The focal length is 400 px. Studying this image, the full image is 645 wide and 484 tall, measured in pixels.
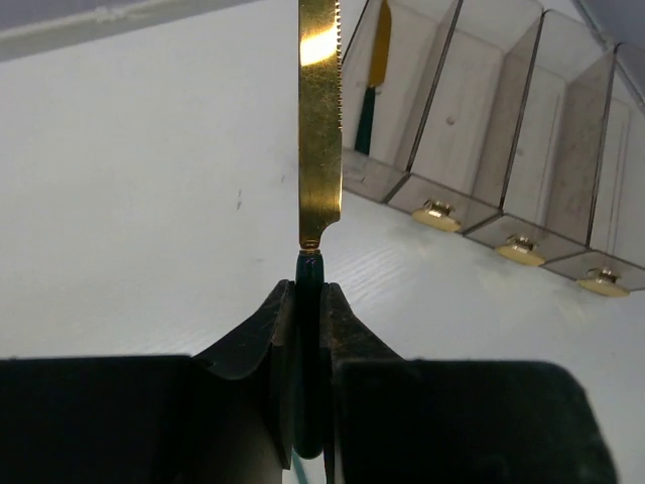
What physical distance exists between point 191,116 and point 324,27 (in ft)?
0.81

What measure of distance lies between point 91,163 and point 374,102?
257mm

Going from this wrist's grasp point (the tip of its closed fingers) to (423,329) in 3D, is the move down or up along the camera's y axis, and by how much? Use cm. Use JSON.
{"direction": "down", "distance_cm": 5.3}

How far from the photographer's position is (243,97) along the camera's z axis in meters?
0.36

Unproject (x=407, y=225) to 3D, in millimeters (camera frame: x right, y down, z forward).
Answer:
(75, -20, 358)

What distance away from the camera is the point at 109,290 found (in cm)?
30.2

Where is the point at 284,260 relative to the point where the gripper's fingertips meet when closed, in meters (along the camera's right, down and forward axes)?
(-0.028, -0.005, 0.181)

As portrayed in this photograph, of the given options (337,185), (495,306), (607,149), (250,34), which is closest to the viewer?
(337,185)

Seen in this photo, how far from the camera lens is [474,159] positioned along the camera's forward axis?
1.272 ft

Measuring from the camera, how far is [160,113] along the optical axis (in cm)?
34.7

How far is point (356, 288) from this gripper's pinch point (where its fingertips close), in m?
0.19

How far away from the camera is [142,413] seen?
0.102ft

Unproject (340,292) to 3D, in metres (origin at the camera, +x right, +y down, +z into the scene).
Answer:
(0.005, 0.015, 0.130)

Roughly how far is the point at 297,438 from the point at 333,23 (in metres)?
0.14

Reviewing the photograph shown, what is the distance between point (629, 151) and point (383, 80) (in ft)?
0.93

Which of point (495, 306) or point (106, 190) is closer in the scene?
point (106, 190)

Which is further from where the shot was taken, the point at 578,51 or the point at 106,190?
the point at 578,51

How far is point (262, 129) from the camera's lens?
358mm

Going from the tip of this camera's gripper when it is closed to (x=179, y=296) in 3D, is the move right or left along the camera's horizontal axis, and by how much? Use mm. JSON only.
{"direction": "left", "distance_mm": 108}

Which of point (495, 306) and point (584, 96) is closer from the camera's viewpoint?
point (495, 306)

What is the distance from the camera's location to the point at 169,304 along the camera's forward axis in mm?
306

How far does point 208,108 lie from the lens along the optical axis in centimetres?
35.5

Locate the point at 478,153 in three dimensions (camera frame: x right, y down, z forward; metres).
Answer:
(0.152, -0.093, 0.390)

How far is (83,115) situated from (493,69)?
0.41 metres

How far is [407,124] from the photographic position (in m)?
0.38

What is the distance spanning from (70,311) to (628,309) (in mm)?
491

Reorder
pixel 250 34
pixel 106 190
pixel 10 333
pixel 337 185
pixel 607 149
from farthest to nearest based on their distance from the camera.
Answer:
pixel 607 149 > pixel 250 34 > pixel 106 190 > pixel 10 333 > pixel 337 185
